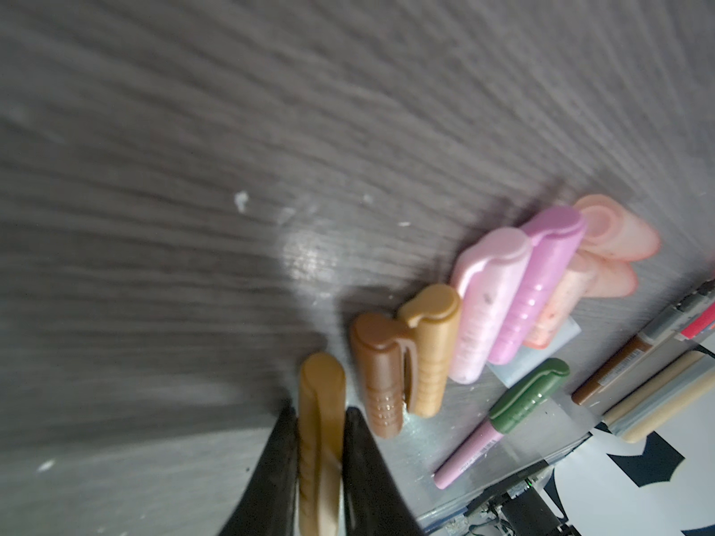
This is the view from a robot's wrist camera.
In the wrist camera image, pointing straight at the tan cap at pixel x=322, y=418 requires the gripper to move up.
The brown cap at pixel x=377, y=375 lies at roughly 3.1 in from the camera.
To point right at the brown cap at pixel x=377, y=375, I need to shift 0.6 in right and 1.0 in up.
